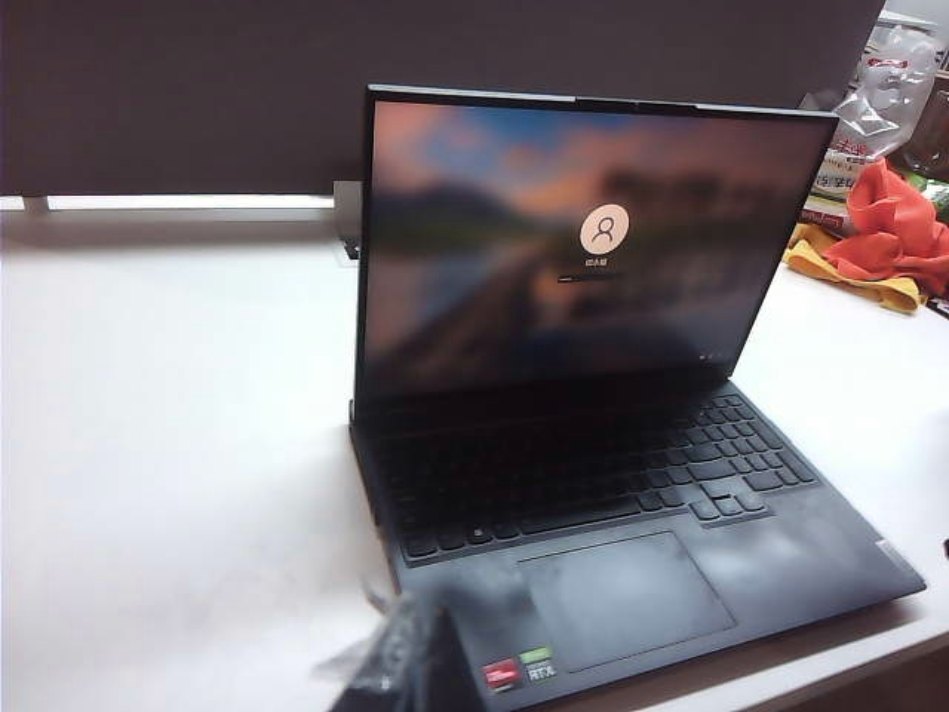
how far is the laptop located at (582, 493) in front of gripper along the direction its pointing
1: 0.147 m
2: 0.316 m
2
How far should the hand move laterally to line up with the laptop located at (582, 493)?
1: right 0.075 m
2: left 0.075 m
1
